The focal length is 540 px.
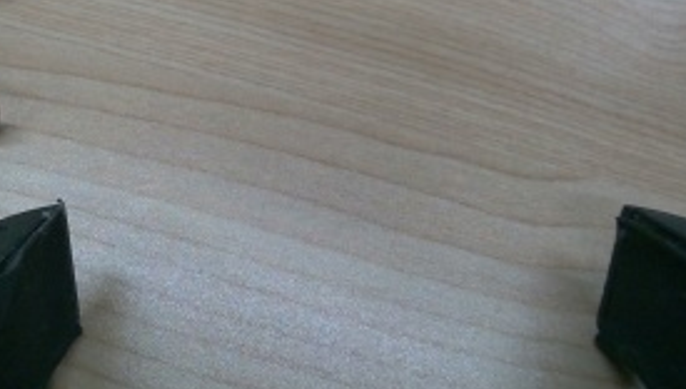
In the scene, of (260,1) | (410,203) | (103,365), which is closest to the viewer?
(103,365)

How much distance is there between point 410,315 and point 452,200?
0.03m

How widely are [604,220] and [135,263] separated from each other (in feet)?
0.30

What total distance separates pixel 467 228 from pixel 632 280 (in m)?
0.03

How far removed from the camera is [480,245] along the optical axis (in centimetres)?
10.7

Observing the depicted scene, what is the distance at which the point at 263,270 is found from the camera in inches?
3.96

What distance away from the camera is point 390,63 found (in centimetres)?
12.5

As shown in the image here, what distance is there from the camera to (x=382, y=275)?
0.10 meters

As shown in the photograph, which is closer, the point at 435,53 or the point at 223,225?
the point at 223,225

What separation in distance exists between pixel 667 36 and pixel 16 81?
15.2 cm

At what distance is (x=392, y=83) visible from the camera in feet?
0.40

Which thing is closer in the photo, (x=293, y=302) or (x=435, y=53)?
(x=293, y=302)

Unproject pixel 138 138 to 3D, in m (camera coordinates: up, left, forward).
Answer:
(0.012, 0.043, 0.110)

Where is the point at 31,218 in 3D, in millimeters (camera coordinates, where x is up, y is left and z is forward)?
(-3, 44, 72)

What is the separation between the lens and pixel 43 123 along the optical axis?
109 mm

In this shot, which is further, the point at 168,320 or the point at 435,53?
the point at 435,53

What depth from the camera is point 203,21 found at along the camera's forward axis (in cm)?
12.6

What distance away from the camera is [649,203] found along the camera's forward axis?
4.54 inches

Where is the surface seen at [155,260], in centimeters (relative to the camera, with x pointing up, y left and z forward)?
(-1.2, 3.5, 9.9)

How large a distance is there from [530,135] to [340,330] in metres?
0.06

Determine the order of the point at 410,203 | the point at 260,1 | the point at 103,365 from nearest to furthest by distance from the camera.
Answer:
the point at 103,365, the point at 410,203, the point at 260,1

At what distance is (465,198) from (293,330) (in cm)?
4.3

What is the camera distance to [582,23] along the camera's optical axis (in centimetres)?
13.6
